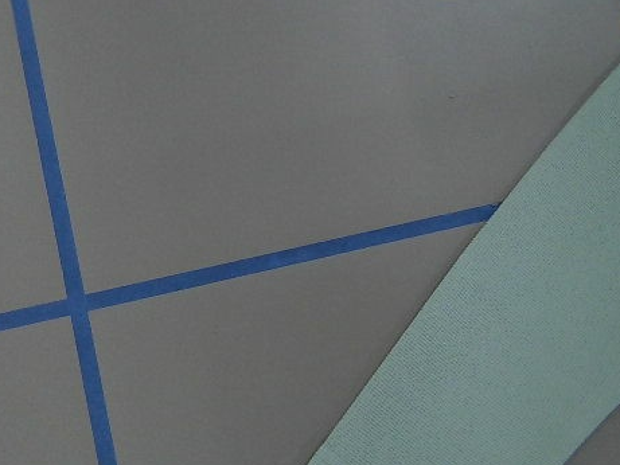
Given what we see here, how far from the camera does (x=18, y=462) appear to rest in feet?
1.169

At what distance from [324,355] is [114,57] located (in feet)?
0.749

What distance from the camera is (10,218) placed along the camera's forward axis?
0.373 m

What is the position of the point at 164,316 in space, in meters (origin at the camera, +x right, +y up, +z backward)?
(-0.087, -0.051, -0.376)

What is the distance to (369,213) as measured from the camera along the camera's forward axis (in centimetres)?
39.9

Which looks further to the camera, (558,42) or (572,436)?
(558,42)

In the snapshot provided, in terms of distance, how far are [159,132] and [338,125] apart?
11.3cm

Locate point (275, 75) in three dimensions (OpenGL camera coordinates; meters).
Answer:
(-0.023, 0.101, -0.404)

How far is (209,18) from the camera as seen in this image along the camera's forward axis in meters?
0.404

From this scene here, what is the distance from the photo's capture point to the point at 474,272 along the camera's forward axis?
40.2 cm

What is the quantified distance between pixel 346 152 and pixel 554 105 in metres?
0.148

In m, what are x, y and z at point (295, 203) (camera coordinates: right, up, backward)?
(-0.009, 0.018, -0.395)

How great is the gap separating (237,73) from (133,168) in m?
0.090

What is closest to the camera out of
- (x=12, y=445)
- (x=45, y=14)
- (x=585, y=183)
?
(x=12, y=445)

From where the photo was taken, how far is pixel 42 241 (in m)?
0.374

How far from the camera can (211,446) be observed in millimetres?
370

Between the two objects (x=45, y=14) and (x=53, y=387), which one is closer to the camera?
(x=53, y=387)

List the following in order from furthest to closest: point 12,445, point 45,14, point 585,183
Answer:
point 585,183 → point 45,14 → point 12,445

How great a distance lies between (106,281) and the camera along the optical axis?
14.76 inches

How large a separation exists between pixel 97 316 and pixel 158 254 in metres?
0.050

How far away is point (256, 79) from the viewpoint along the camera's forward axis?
1.319ft

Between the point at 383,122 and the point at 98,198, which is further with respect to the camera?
the point at 383,122

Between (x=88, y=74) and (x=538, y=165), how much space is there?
297 mm
